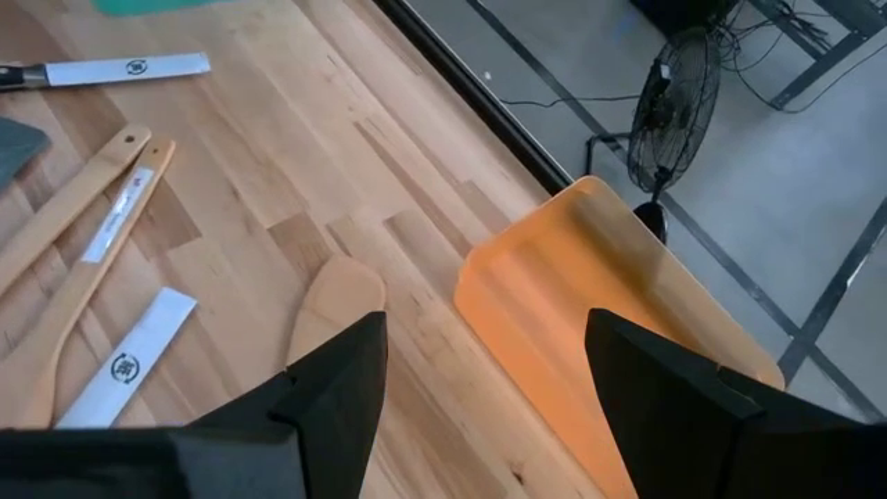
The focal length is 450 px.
[request] How long is a straight line from the fingertips to the orange tray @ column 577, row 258 in meters? Reply in plain English.
[reply] Straight-line range from the fingertips to the orange tray: 0.374 m.
[request] how much to nudge the hand left or right for the wooden turner @ column 347, row 291
In meters, please. Use a full sentence.
[reply] The sideways correction needed to align the end effector with the wooden turner @ column 347, row 291 is 0.100 m to the left.
[request] Would a 0.52 m advance of the TCP along its approach vector fall short of the wooden turner @ column 347, row 291?
[reply] no
